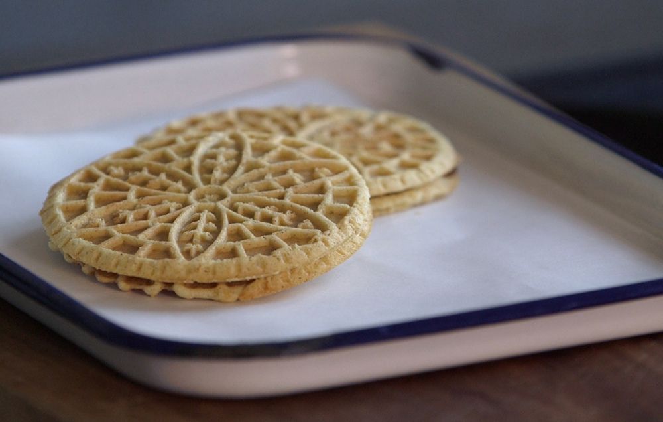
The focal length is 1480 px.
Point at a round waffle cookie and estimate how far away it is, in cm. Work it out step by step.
Pixel: (211, 214)
Opposite edges: (44, 219), (370, 209)
Span in pixels = √((370 - 44)² + (219 - 209)²) = 326 px
Physical span ≈ 10.3 cm
Depth = focal length × physical span / span in pixels = 1480 × 10.3 / 326 = 46.8 cm
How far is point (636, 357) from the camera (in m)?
0.43
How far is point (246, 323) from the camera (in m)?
0.43
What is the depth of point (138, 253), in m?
0.45
